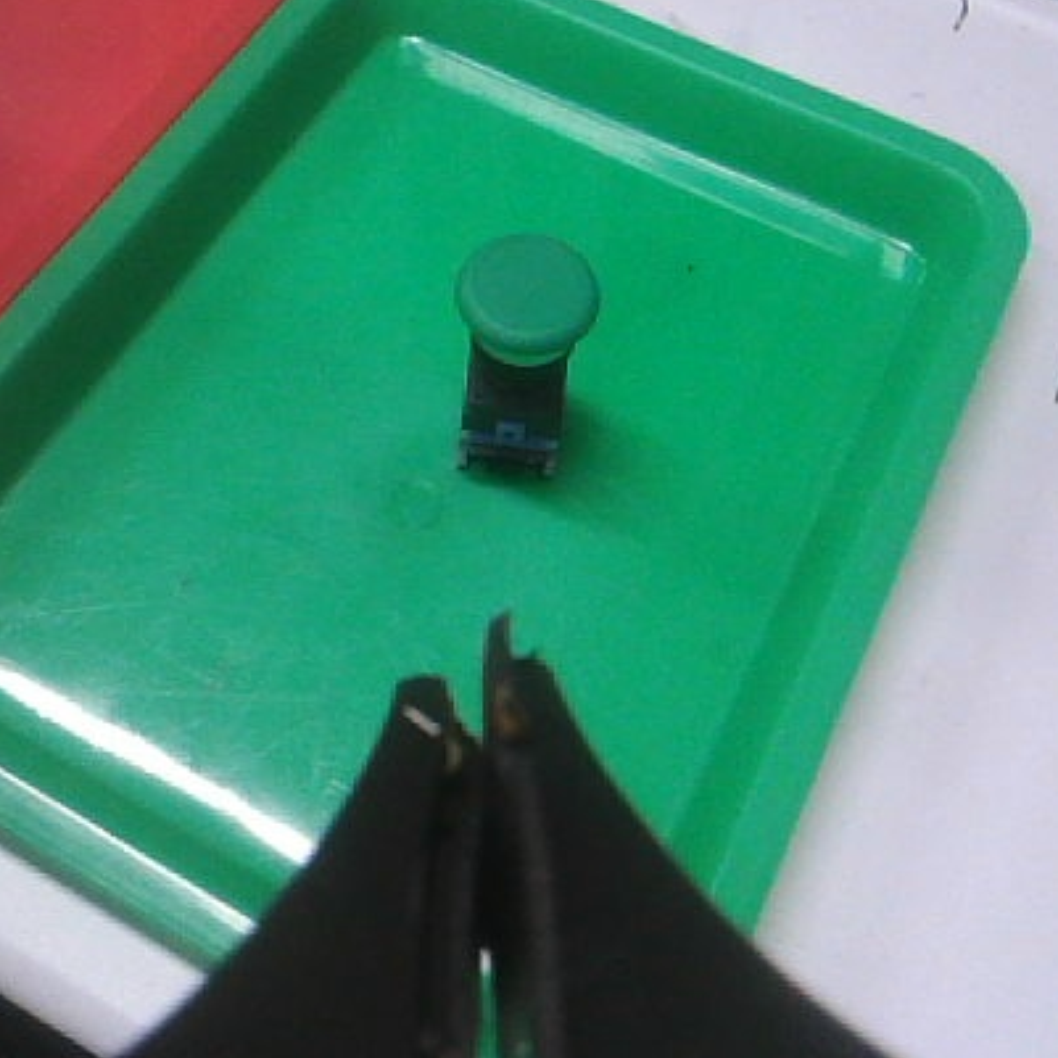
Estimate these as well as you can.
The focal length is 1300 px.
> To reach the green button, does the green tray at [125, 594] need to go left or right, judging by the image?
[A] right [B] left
A
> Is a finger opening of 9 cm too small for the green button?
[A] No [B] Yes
A
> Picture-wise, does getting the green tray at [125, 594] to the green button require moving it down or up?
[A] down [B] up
B
